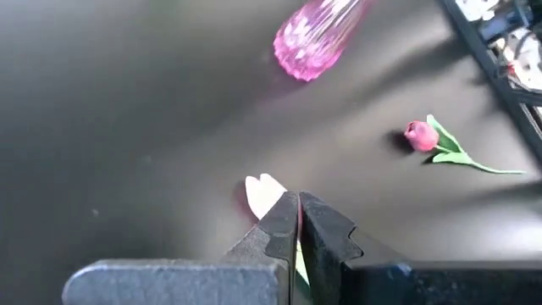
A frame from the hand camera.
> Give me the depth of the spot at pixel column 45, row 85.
7.4 inches.
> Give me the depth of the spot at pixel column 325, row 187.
11.0 inches.
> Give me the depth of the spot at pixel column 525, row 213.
18.5 inches.
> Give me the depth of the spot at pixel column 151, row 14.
9.4 inches.
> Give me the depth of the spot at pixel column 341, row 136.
12.2 inches.
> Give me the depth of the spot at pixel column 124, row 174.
7.8 inches.
